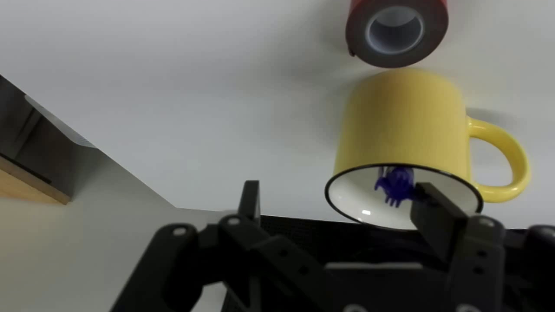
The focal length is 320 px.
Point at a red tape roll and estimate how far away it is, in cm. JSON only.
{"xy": [396, 31], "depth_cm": 19.5}
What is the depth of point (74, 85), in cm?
33.2
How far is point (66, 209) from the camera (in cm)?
101.3
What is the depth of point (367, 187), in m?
0.25
